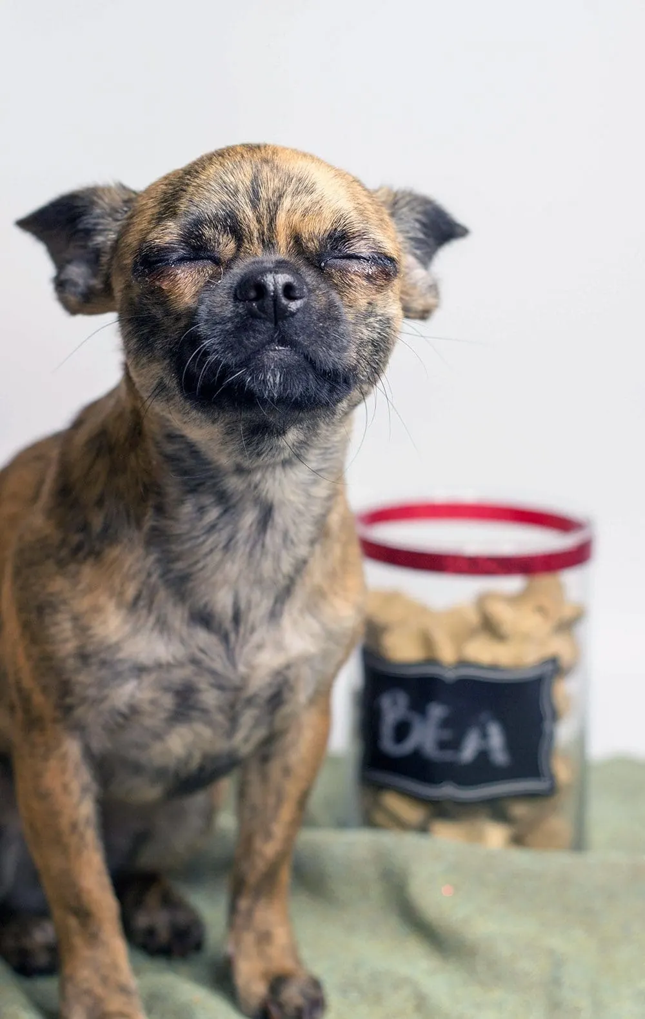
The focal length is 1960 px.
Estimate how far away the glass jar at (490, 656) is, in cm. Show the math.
Edges: (485, 502), (485, 848)
Real size ≈ 15.9 cm
Size in pixels = 848 − 502 = 346 px
Distance = focal length × real size ÷ size in pixels = 1960 × 15.9 ÷ 346 = 90.1 cm
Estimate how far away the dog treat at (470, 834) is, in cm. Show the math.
Edges: (431, 822), (511, 839)
Real size ≈ 3.7 cm
Size in pixels = √((511 − 431)² + (839 − 822)²) = 82 px
Distance = focal length × real size ÷ size in pixels = 1960 × 3.7 ÷ 82 = 88.4 cm
